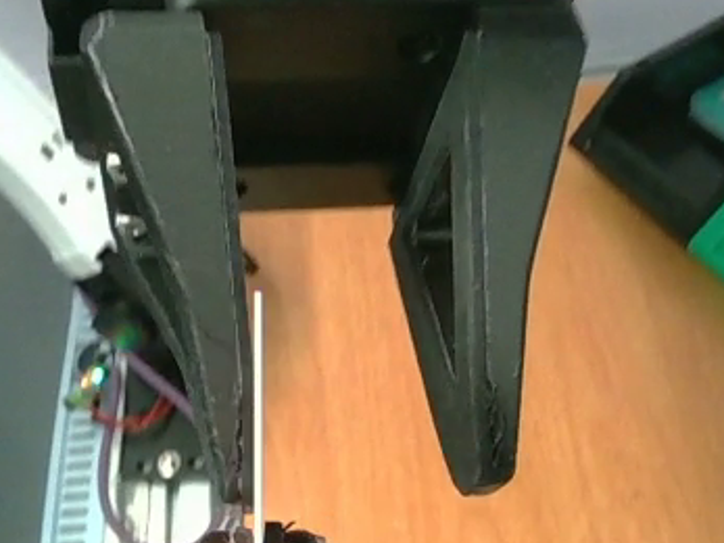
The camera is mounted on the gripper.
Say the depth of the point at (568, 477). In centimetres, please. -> Roughly 53.0 centimetres.
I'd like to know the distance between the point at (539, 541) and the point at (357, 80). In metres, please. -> Somewhere around 0.416 metres.
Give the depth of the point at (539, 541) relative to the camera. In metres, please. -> Roughly 0.507 metres from the viewpoint.
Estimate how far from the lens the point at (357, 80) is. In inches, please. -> The camera is 6.2 inches from the point at (357, 80).
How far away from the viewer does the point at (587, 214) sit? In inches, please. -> About 25.6 inches from the camera.
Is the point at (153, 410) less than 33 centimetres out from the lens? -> No
